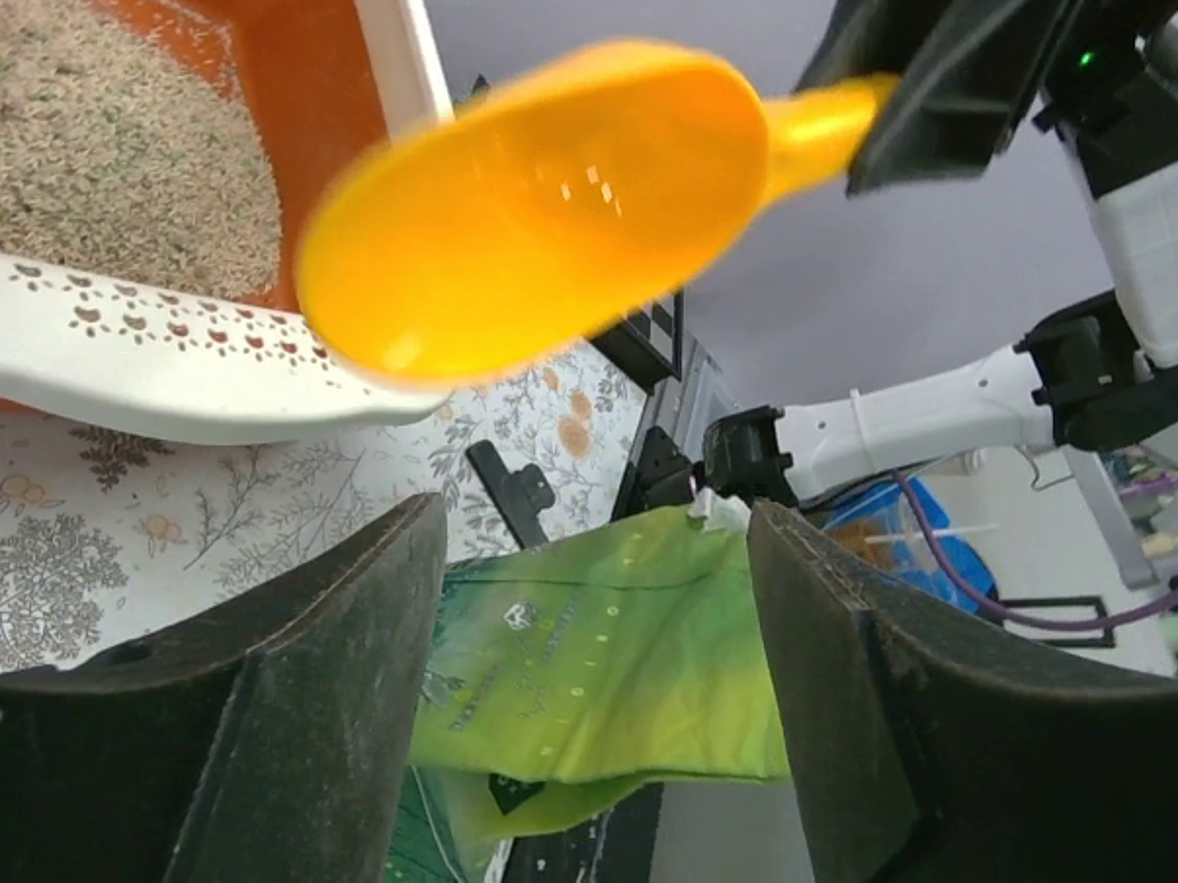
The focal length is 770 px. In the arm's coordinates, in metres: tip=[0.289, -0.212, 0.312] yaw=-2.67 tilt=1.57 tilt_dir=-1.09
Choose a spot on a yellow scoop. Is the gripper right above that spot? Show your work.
Yellow scoop: at (495, 237)
Spot straight below the gripper: (53, 786)
Offset right in the image ≈ -0.035 m (measured in the arm's xy plane; from this camera angle, the point appears right of the landing spot)
Offset up in the image ≈ 0.050 m
Image right, in the arm's axes = (cos(yaw), sin(yaw)) = (cos(-2.67), sin(-2.67)) = (-0.891, -0.454)
Image up, in the arm's axes = (-sin(yaw), cos(yaw)) = (0.454, -0.891)
Move = offset right × image right + offset up × image up = -0.035 × (-0.891, -0.454) + 0.050 × (0.454, -0.891) = (0.054, -0.029) m
New position = tip + move = (0.289, -0.212) + (0.054, -0.029) = (0.343, -0.241) m
Distance to move = √(0.054² + (-0.029)²) = 0.061 m
Lined up (within 0.02 m)? 0.061 ≥ 0.02, so no
